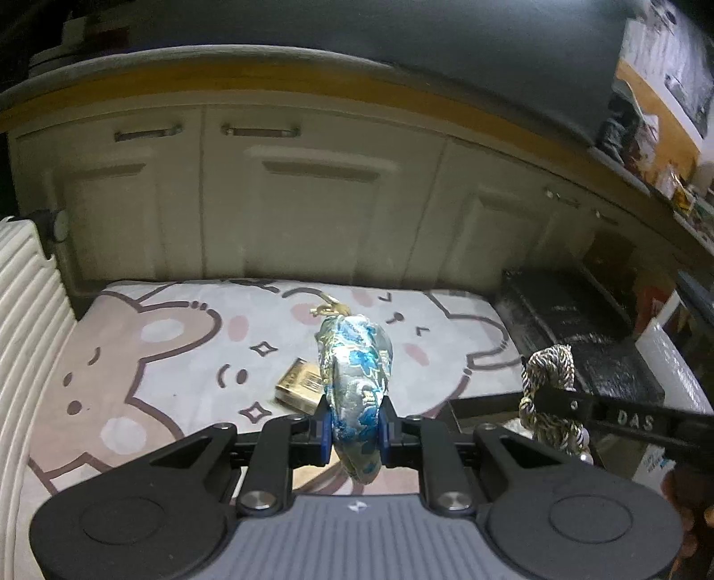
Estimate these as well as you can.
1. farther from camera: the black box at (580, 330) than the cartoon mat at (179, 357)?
yes
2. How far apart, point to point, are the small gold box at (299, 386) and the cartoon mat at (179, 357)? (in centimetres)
17.3
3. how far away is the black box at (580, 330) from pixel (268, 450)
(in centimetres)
59.6
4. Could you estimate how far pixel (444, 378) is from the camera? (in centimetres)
46.8
